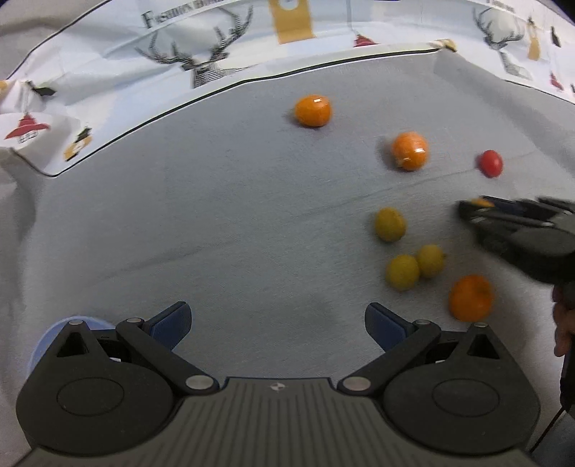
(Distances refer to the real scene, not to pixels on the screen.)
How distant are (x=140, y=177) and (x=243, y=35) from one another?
277mm

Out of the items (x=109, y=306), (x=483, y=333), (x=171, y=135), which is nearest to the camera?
(x=483, y=333)

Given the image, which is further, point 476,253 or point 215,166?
point 215,166

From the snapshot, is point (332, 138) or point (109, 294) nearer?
point (109, 294)

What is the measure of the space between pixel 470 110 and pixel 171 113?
15.98 inches

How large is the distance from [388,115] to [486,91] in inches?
7.54

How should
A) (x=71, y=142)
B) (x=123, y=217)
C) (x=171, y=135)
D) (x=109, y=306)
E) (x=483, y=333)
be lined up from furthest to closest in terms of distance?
(x=71, y=142)
(x=171, y=135)
(x=123, y=217)
(x=109, y=306)
(x=483, y=333)

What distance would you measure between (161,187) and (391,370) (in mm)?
266

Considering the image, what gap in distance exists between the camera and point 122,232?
24.2cm

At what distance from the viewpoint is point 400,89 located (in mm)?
281

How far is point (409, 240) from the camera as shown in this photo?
0.691 feet

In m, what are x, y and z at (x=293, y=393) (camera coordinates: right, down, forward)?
(0.003, 0.036, 0.055)

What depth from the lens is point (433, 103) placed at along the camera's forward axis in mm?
270

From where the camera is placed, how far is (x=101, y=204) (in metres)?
0.260

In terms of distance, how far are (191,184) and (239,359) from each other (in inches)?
6.77

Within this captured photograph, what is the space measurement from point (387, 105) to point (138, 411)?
34.4 centimetres

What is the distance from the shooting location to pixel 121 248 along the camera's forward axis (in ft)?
0.770

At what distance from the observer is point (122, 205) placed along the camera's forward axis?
0.839ft

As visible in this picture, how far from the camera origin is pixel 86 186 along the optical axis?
0.276 metres

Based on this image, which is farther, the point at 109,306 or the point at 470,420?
the point at 109,306

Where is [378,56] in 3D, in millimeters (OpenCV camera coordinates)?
(140, -261, 296)

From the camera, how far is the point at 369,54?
295 millimetres

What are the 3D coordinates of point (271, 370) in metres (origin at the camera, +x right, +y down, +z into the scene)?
(-0.007, 0.097, 0.180)
